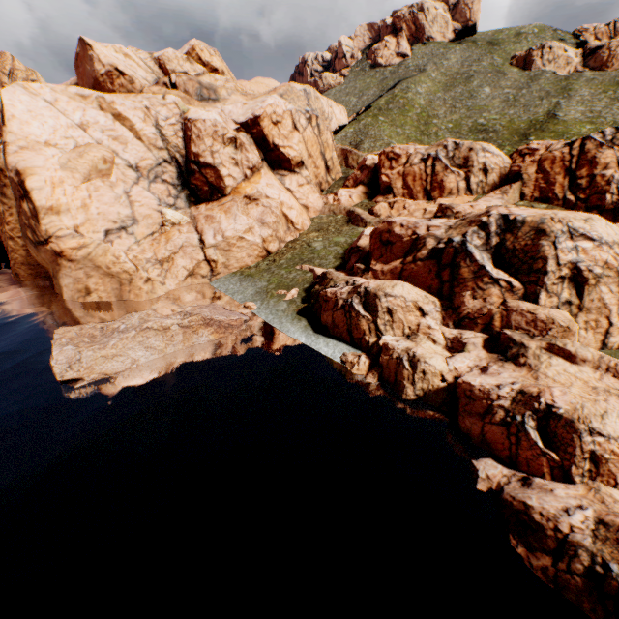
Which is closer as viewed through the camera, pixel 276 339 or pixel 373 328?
pixel 373 328

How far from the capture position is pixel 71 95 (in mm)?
34250

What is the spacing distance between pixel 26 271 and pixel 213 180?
2351 centimetres

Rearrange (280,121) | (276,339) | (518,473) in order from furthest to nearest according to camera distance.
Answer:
(280,121)
(276,339)
(518,473)

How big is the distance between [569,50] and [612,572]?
10872cm

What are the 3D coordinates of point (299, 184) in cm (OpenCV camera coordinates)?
(-150, -1848, 4566)

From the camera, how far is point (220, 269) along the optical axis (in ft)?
116

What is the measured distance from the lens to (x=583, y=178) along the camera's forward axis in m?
33.1

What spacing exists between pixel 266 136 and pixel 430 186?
76.7 ft

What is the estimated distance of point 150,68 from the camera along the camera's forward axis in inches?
2063

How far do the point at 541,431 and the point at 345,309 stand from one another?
12872 mm

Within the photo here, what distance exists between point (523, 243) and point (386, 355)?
1119 cm

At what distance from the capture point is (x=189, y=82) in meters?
45.1

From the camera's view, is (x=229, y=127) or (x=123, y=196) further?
(x=229, y=127)

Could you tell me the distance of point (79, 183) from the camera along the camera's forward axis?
3266 centimetres

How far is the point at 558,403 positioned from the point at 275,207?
34.3 meters

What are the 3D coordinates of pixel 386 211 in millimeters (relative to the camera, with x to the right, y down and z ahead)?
(10023, -12797, 40344)

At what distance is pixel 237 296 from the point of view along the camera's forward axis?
31094 millimetres

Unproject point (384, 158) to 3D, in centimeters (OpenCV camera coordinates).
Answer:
(1125, -2271, 4644)

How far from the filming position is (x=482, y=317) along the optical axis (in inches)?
766

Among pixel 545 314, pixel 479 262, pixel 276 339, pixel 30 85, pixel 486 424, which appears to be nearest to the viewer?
pixel 486 424

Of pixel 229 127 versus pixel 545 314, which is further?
pixel 229 127

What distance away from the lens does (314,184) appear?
164 feet
